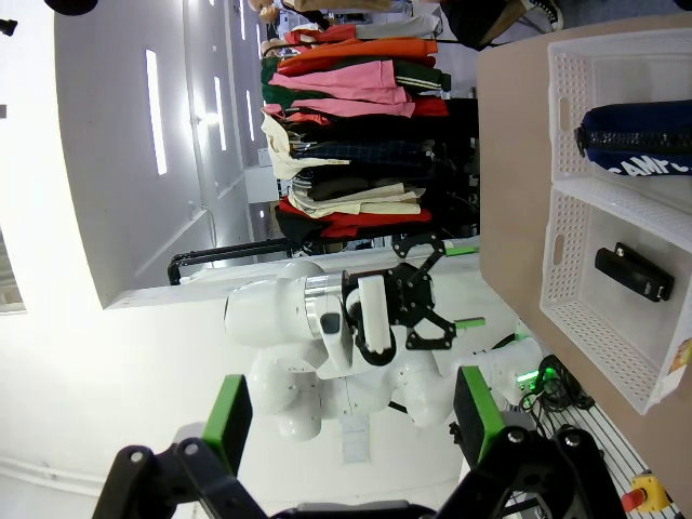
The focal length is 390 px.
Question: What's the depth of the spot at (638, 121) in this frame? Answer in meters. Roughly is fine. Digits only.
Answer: 0.3

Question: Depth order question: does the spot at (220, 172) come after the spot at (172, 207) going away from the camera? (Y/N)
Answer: Y

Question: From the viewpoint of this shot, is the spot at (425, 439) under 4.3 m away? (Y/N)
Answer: Y

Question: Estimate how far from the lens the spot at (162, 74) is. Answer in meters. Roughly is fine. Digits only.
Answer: 2.7

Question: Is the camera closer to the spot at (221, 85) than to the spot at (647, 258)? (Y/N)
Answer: N

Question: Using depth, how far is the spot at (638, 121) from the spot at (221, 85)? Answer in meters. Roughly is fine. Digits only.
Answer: 4.8

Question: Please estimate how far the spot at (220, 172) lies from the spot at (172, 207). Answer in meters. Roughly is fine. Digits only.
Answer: 1.4

